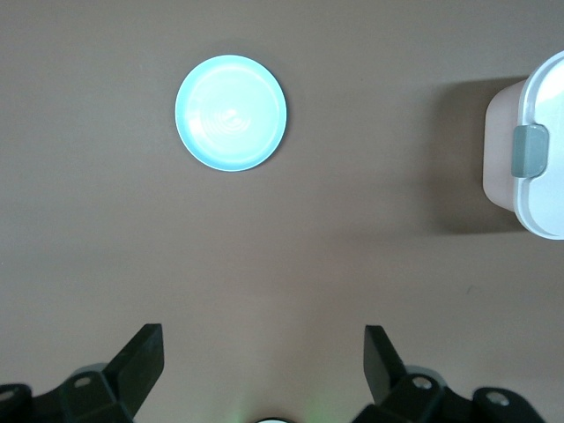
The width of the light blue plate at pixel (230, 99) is 183 mm.
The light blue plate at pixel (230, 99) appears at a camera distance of 570 mm.
